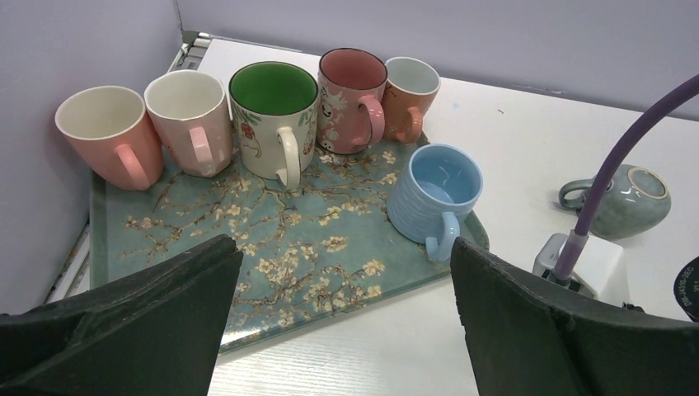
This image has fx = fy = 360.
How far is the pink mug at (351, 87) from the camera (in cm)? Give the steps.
True span ≈ 13.6 cm
Edges: (350, 154), (353, 49)
Span in pixels = √((353 - 350)² + (154 - 49)²) = 105 px
Depth = focal length × true span / span in pixels = 360 × 13.6 / 105 = 46.6 cm
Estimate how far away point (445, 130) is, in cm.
58.5
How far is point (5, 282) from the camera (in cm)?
33.5
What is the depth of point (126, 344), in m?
0.078
